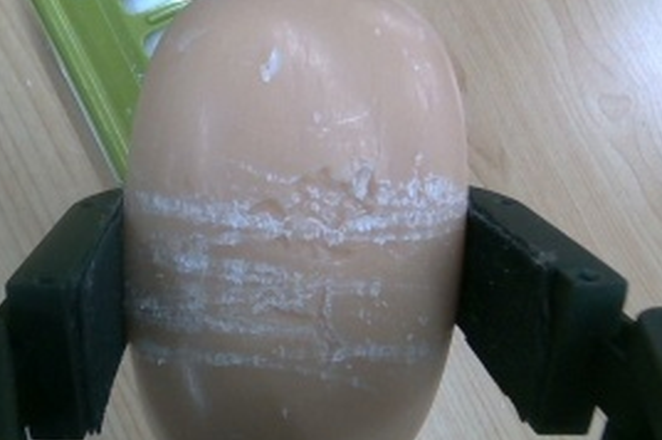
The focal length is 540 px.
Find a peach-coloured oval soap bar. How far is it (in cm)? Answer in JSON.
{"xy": [295, 194], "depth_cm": 7.0}
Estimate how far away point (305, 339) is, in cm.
7.5
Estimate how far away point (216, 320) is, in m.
0.075
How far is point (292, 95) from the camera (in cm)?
7.0
